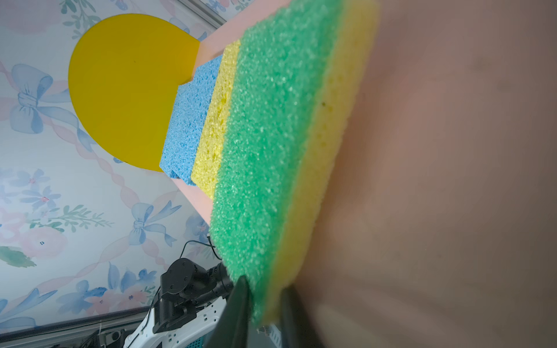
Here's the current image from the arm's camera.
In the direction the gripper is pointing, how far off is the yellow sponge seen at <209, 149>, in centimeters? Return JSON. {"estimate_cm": 10}
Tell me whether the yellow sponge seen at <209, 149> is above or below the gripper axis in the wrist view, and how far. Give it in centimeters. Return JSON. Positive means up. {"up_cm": 3}
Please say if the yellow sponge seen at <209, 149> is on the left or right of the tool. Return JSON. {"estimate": "left"}
